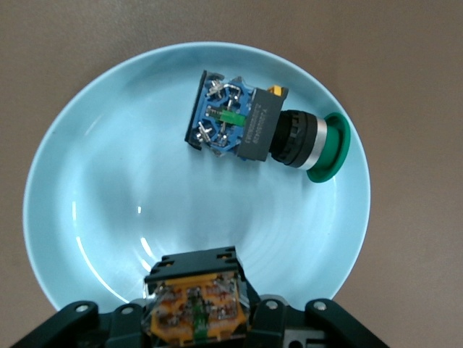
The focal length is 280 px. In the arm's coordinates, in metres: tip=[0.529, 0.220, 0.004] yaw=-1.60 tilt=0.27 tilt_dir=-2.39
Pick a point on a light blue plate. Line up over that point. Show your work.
Light blue plate: pixel (109, 217)
Spot straight below the gripper: (213, 269)
Error right in the picture ≈ -0.056 m
Error up in the picture ≈ 0.042 m
Picture right, in the arm's axes = (cos(yaw), sin(yaw)) = (cos(-1.60), sin(-1.60)) = (-0.029, -1.000)
Picture up, in the arm's axes = (-sin(yaw), cos(yaw)) = (1.000, -0.029)
Move = error right × picture right + error up × picture up = -0.056 × (-0.029, -1.000) + 0.042 × (1.000, -0.029) = (0.044, 0.055) m
Goal = tip + move = (0.529, 0.220) + (0.044, 0.055) = (0.573, 0.275) m
Distance to move = √(0.044² + 0.055²) = 0.070 m
Lined up to begin with (within 0.02 m)? 0.070 ≥ 0.02, so no
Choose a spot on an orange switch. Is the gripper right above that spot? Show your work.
Orange switch: pixel (197, 304)
Spot straight below the gripper: (213, 269)
Error right in the picture ≈ -0.012 m
Error up in the picture ≈ 0.037 m (measured parallel to the ground, though from here the point appears below the landing spot)
Picture right, in the arm's axes = (cos(yaw), sin(yaw)) = (cos(-1.60), sin(-1.60)) = (-0.029, -1.000)
Picture up, in the arm's axes = (-sin(yaw), cos(yaw)) = (1.000, -0.029)
Move = error right × picture right + error up × picture up = -0.012 × (-0.029, -1.000) + 0.037 × (1.000, -0.029) = (0.037, 0.011) m
Goal = tip + move = (0.529, 0.220) + (0.037, 0.011) = (0.566, 0.231) m
Distance to move = √(0.037² + 0.011²) = 0.039 m
Lined up (within 0.02 m)? 0.039 ≥ 0.02, so no
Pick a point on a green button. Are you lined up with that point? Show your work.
Green button: pixel (254, 130)
Spot straight below the gripper: (213, 269)
Error right in the picture ≈ 0.019 m
Error up in the picture ≈ 0.090 m
Picture right, in the arm's axes = (cos(yaw), sin(yaw)) = (cos(-1.60), sin(-1.60)) = (-0.029, -1.000)
Picture up, in the arm's axes = (-sin(yaw), cos(yaw)) = (1.000, -0.029)
Move = error right × picture right + error up × picture up = 0.019 × (-0.029, -1.000) + 0.090 × (1.000, -0.029) = (0.089, -0.022) m
Goal = tip + move = (0.529, 0.220) + (0.089, -0.022) = (0.618, 0.198) m
Distance to move = √(0.089² + (-0.022)²) = 0.092 m
Lined up (within 0.02 m)? 0.092 ≥ 0.02, so no
